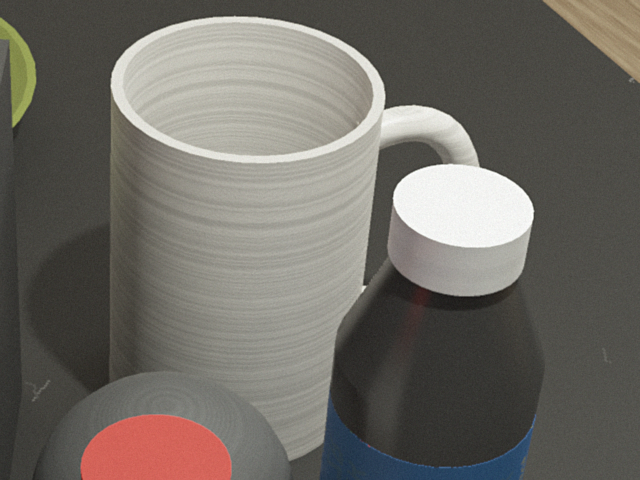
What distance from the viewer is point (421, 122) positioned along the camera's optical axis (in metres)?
0.467

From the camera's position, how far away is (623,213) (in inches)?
23.56

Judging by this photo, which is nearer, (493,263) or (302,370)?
(493,263)

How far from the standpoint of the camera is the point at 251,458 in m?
0.403

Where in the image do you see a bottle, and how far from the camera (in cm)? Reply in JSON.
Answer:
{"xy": [440, 340], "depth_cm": 36.1}

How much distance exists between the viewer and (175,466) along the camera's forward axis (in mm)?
339

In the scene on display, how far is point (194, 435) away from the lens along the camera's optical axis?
0.346 m

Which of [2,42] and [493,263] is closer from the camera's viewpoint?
[493,263]

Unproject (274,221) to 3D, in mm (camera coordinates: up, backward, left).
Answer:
(5, -430, 12)

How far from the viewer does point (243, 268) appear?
437mm

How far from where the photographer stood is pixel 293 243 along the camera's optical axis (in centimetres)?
43.6

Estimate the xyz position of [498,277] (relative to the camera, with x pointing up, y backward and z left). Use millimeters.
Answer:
(-8, -356, -38)

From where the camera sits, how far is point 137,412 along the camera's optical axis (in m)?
0.402

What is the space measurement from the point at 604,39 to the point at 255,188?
1.801 metres

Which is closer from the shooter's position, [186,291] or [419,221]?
[419,221]

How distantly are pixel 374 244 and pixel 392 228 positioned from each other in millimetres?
211

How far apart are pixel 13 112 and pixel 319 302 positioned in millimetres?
175
